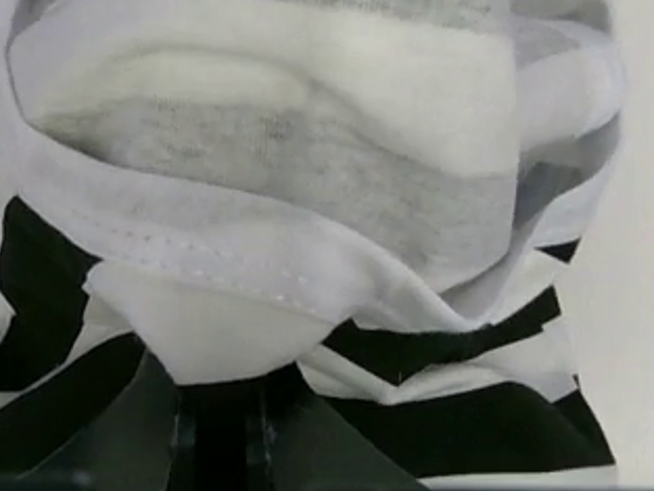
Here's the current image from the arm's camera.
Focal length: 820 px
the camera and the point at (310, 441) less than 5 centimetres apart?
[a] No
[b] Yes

[a]

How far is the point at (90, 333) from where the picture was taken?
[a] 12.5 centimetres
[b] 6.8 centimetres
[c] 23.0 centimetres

[a]

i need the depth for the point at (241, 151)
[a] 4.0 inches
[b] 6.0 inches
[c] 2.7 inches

[a]

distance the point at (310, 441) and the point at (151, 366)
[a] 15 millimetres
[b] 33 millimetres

[b]

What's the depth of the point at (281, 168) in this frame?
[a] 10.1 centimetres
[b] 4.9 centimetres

[a]

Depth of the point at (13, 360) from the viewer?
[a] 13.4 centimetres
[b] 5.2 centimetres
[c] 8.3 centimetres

[a]

